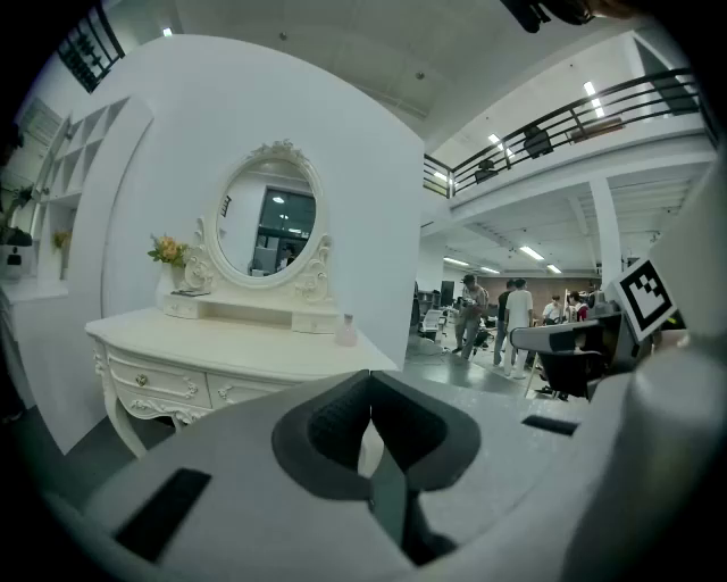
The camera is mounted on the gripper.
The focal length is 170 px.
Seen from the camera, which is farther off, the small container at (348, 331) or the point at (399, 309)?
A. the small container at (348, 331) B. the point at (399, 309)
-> B. the point at (399, 309)
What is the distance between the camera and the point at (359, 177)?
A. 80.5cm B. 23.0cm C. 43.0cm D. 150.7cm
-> A. 80.5cm
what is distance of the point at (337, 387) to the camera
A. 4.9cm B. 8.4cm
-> B. 8.4cm
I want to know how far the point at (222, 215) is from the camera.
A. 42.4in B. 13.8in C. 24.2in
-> C. 24.2in
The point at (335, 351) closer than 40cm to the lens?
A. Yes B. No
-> B. No
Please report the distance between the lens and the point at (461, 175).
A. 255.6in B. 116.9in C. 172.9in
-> B. 116.9in
